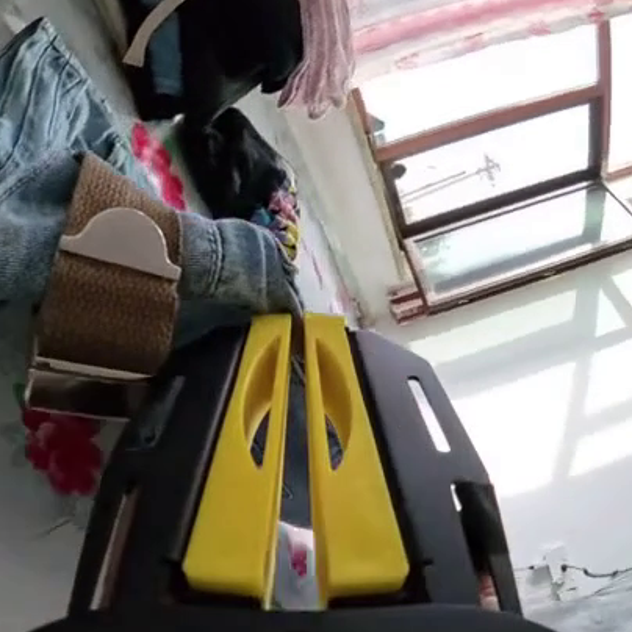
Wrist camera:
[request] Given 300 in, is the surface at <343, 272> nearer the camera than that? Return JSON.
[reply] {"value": true}
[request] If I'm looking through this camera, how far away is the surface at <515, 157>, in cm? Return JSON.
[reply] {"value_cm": 267.7}
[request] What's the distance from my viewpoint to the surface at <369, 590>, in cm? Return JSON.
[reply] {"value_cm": 6.1}
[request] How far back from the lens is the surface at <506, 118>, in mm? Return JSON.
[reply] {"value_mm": 2436}
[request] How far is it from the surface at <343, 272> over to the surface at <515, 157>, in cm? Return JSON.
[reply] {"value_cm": 141.3}
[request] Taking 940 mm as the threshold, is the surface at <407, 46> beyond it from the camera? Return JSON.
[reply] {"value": true}
